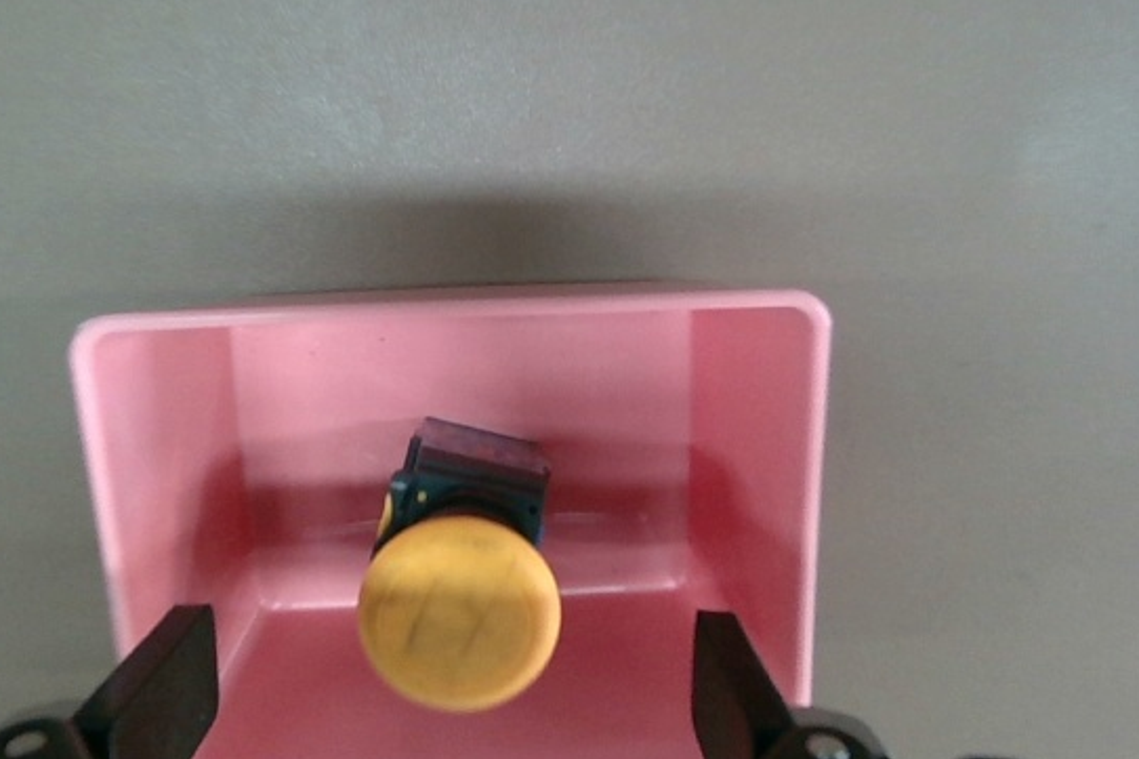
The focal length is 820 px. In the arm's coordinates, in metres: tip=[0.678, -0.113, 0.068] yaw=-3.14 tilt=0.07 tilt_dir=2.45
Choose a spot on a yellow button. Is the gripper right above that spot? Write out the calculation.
Yellow button: pixel (461, 604)
Going straight down, the gripper lands at: (462, 631)
Error right in the image ≈ 0.000 m
Error up in the image ≈ 0.011 m
Image right, in the arm's axes = (cos(yaw), sin(yaw)) = (cos(-3.14), sin(-3.14)) = (-1.000, -0.002)
Image up, in the arm's axes = (-sin(yaw), cos(yaw)) = (0.002, -1.000)
Move = error right * image right + error up * image up = 0.000 * (-1.000, -0.002) + 0.011 * (0.002, -1.000) = (0.000, -0.011) m
New position = tip + move = (0.678, -0.113) + (0.000, -0.011) = (0.678, -0.124) m
Distance to move = sqrt(0.000^2 + (-0.011)^2) = 0.011 m
Lined up (within 0.02 m)? 0.011 < 0.02, so yes
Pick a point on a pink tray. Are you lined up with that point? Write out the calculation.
Pink tray: pixel (246, 432)
Going straight down, the gripper lands at: (462, 631)
Error right in the image ≈ -0.060 m
Error up in the image ≈ 0.023 m
Image right, in the arm's axes = (cos(yaw), sin(yaw)) = (cos(-3.14), sin(-3.14)) = (-1.000, -0.002)
Image up, in the arm's axes = (-sin(yaw), cos(yaw)) = (0.002, -1.000)
Move = error right * image right + error up * image up = -0.060 * (-1.000, -0.002) + 0.023 * (0.002, -1.000) = (0.060, -0.023) m
New position = tip + move = (0.678, -0.113) + (0.060, -0.023) = (0.738, -0.136) m
Distance to move = sqrt(0.060^2 + (-0.023)^2) = 0.064 m
Lined up (within 0.02 m)? 0.064 >= 0.02, so no
